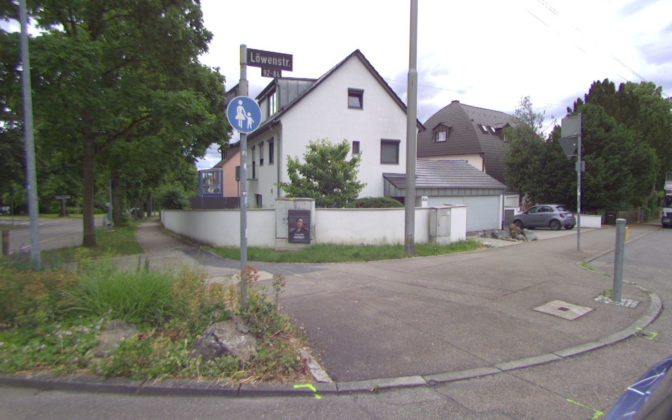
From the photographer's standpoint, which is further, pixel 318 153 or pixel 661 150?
pixel 661 150

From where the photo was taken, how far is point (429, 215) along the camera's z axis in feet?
38.1

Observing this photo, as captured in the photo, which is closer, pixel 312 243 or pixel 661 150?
pixel 312 243

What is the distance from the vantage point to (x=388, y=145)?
20348 mm

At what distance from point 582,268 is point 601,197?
2176cm

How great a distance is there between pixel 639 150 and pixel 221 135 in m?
26.7

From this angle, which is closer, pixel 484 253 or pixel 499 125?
pixel 484 253

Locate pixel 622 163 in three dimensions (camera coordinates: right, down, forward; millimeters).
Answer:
(19060, -2949, 24767)

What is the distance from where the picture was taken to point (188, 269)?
8297 millimetres

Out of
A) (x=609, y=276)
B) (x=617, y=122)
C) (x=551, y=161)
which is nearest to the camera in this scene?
(x=609, y=276)

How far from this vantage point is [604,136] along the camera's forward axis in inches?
996

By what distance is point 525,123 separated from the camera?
96.2 ft

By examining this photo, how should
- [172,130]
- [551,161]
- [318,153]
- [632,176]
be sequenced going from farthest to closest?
[551,161]
[632,176]
[318,153]
[172,130]

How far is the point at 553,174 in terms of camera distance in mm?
27571

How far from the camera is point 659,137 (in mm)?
28243

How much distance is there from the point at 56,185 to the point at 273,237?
5658cm

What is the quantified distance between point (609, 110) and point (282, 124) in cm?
2988

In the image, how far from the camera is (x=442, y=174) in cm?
2232

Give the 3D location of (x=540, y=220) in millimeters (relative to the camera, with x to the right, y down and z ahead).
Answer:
(12344, 589, 22560)

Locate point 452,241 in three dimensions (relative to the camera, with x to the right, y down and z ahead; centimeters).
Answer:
(359, 94, 1152)

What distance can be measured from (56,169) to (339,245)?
203ft

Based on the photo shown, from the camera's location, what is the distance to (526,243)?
40.3ft

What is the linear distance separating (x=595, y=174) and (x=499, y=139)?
1043 cm
